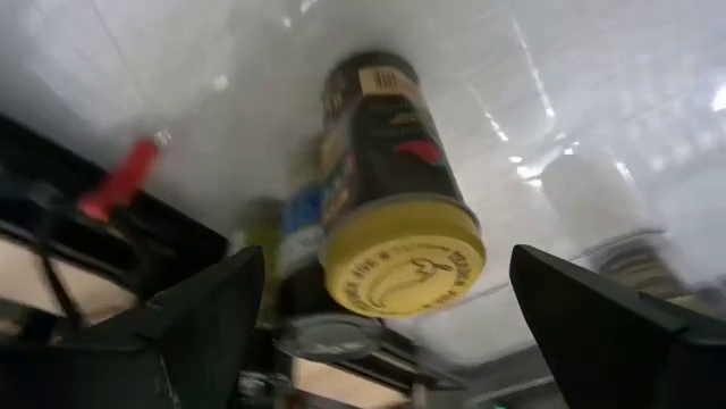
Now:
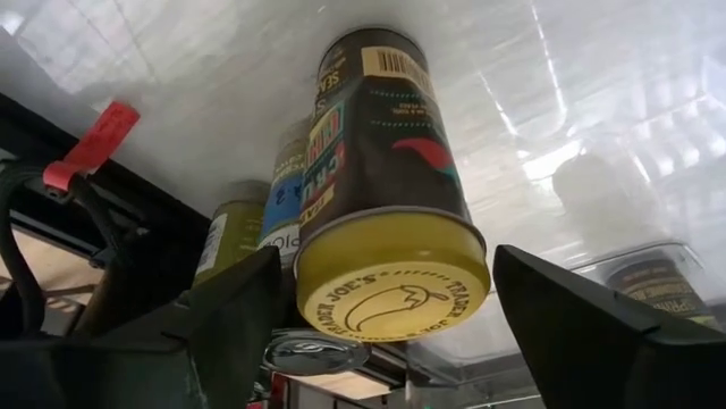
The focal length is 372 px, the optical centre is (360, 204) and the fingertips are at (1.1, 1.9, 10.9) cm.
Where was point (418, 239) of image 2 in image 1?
[420, 218]
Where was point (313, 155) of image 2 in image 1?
[327, 165]
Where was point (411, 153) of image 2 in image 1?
[409, 153]
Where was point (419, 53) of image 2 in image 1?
[410, 70]
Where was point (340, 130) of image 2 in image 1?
[348, 140]
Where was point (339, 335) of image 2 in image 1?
[366, 313]
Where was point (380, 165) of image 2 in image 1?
[385, 164]
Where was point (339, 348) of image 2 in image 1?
[360, 331]
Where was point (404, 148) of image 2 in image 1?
[403, 150]
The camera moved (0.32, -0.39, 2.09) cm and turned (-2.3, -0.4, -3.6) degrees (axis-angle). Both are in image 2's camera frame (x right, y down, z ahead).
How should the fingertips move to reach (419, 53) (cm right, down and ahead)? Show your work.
In image 1: (410, 70)
Lens distortion: small
Without the rotation = (410, 70) rotated by (2.3, 0.4, 3.6) degrees = (422, 56)
Parallax in x = 422 - 419 = 3 px, too small to triangulate
Depth ≈ 15.3 cm
Right of the camera = (x - centre x) · depth / focal length = (419 - 360) · 15.3 / 372 = 2.4 cm
Down from the camera = (y - centre y) · depth / focal length = (53 - 204) · 15.3 / 372 = -6.2 cm
From the fingertips = (right, down, depth) - fingertips = (2.4, -6.2, 15.3) - (1.1, 1.9, 10.9) = (1.3, -8.1, 4.4) cm
Between the fingers? no
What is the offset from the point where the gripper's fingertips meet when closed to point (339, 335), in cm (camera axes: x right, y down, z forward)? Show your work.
In image 1: (366, 313)
Lens distortion: small
Without the rotation = (366, 313) rotated by (2.3, 0.4, 3.6) degrees = (362, 297)
Parallax in y = 297 - 335 = -38 px
Pixels from centre = 297 - 204 = 93 px
Depth = (focal length · move down - pixels from centre · move ahead) / parallax = (372 · (-0.39) - 93 · 2.09) / (-38) = (-145.08 - 194.37) / (-38) = -339.45 / (-38) = 8.9 cm
Right of the camera = (x - centre x) · depth / focal length = (339 - 360) · 8.9 / 372 = -0.5 cm
Down from the camera = (y - centre y) · depth / focal length = (335 - 204) · 8.9 / 372 = 3.1 cm
From the fingertips = (right, down, depth) - fingertips = (-0.5, 3.1, 8.9) - (1.1, 1.9, 10.9) = (-1.6, 1.2, -2.0) cm
Between the fingers? yes
